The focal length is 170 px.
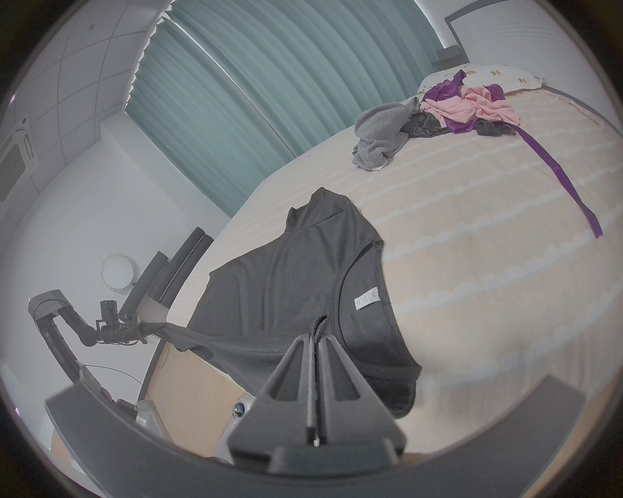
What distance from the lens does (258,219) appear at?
702 millimetres

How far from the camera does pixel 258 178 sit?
200.8cm

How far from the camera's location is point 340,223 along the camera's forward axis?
31.7cm

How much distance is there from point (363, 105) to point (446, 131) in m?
1.285

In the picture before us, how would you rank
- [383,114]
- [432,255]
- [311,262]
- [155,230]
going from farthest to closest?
[155,230]
[383,114]
[311,262]
[432,255]

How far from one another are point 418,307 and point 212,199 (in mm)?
2960

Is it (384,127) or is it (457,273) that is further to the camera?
(384,127)

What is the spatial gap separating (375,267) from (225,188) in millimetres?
2578

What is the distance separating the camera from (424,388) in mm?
101

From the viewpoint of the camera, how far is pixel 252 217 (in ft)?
2.573

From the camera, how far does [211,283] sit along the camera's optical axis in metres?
0.539

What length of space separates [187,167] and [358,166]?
2.645m

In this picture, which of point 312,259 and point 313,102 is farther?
point 313,102

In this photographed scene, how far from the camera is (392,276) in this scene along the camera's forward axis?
19.5 centimetres

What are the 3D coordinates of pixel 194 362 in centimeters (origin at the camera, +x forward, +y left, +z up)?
(107.5, 98.0, -95.6)

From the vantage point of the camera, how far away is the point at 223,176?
2061mm

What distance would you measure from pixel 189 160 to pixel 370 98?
2358mm

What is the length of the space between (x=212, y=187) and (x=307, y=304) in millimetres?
2687

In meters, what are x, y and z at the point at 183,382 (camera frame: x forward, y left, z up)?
(0.973, 1.089, -1.141)

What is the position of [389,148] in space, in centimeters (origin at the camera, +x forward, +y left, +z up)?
(37.7, -20.7, 26.2)

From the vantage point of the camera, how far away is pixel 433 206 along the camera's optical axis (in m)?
0.217

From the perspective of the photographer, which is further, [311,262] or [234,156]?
[234,156]

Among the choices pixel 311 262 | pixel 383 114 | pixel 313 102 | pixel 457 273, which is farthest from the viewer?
pixel 313 102
